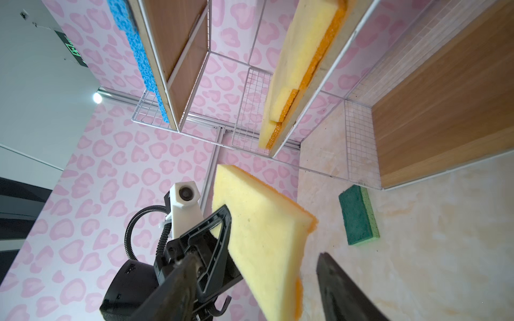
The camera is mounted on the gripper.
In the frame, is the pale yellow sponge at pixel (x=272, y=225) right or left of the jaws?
Right.
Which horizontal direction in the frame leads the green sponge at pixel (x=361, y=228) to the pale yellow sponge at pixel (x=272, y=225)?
Left.
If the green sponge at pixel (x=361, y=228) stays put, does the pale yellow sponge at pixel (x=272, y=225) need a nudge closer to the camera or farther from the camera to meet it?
Farther.
